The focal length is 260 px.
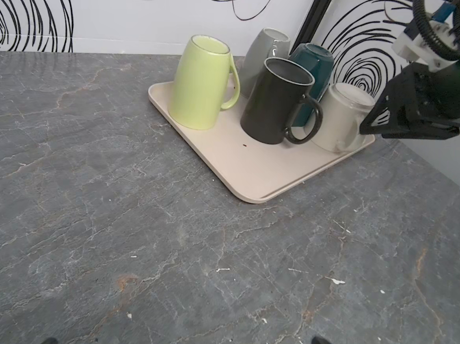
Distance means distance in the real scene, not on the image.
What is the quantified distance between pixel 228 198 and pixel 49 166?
21.8 centimetres

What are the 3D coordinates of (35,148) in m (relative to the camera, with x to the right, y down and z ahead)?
(-0.234, -0.026, 0.289)

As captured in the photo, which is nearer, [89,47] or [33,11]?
[33,11]

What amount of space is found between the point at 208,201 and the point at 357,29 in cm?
64.5

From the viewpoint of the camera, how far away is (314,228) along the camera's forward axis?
1.182 ft

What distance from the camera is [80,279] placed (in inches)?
8.23

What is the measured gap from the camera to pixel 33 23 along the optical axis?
44.6 centimetres

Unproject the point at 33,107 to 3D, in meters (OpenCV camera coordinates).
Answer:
(-0.271, -0.084, 0.335)

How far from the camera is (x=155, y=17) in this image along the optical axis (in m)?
0.565

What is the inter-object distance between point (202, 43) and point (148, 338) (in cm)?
34.9

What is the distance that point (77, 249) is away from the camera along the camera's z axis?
226 mm

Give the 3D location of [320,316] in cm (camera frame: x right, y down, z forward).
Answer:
(8.8, 13.7, 27.3)

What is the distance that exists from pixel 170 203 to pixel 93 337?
0.153m

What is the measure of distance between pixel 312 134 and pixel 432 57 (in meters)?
0.147

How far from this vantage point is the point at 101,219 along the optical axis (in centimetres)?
25.7

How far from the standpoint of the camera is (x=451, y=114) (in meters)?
0.352

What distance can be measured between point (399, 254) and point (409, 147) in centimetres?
38.1

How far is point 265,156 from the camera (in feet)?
1.411

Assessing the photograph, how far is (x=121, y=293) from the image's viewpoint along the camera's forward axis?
0.214 m

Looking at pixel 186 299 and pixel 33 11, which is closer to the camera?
pixel 186 299

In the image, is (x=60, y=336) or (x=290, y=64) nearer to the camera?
(x=60, y=336)

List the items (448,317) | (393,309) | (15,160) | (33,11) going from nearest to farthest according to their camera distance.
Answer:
(15,160)
(393,309)
(448,317)
(33,11)

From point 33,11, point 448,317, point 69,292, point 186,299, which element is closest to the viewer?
point 69,292
